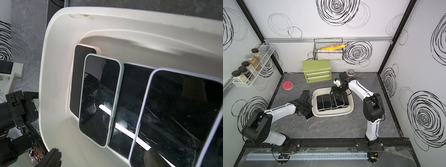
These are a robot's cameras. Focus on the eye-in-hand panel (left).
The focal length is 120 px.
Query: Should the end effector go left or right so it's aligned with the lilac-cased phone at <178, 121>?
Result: I'm going with right.
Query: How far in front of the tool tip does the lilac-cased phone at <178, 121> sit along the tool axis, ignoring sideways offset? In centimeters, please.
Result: 4.3 centimeters in the pointing direction.
